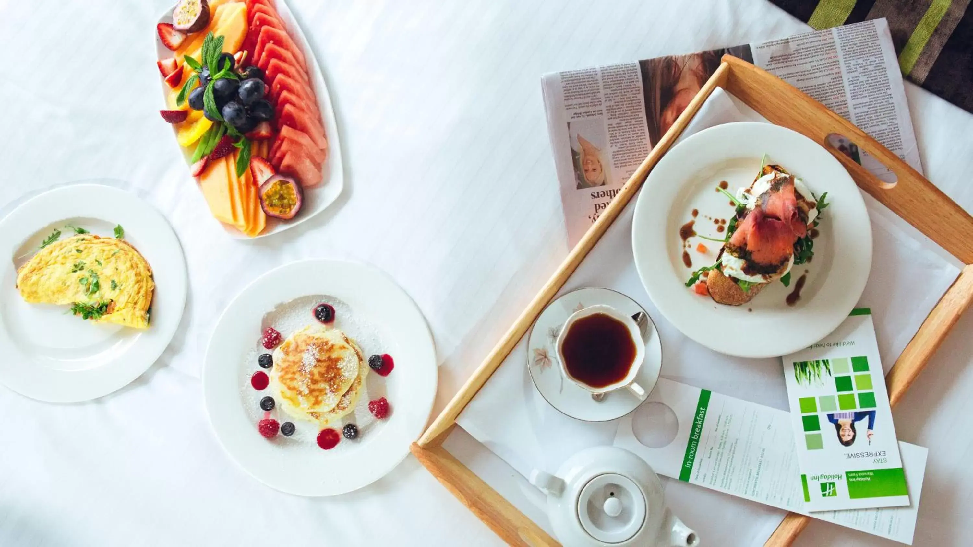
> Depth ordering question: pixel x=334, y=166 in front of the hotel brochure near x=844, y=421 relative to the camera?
nope
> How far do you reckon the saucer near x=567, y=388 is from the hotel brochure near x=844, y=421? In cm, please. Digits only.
29.3
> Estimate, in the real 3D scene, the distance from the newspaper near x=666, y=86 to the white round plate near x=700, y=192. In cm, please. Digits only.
16.4
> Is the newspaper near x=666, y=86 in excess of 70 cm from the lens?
yep
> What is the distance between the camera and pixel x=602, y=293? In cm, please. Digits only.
82.3
